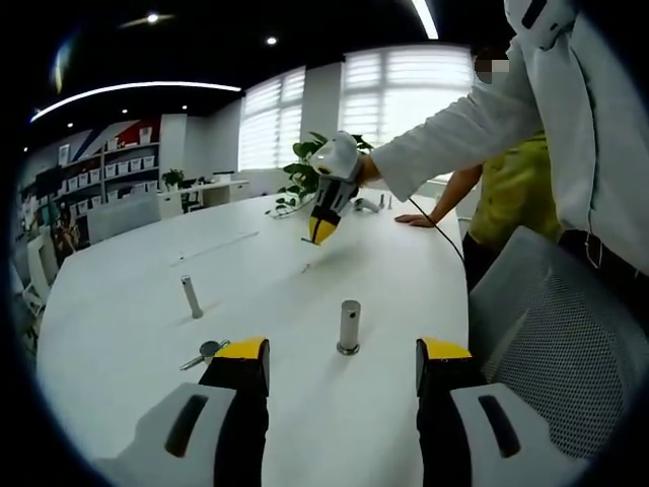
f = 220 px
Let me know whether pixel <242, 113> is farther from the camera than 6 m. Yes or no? No
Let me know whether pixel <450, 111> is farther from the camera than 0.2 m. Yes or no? Yes
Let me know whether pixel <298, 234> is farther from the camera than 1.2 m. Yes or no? No
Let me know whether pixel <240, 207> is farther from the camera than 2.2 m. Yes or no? No
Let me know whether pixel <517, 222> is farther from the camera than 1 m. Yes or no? No
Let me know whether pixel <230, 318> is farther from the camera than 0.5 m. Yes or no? No
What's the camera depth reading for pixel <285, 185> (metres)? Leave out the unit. 3.256
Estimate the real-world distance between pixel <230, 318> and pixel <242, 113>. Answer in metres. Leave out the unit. 4.554
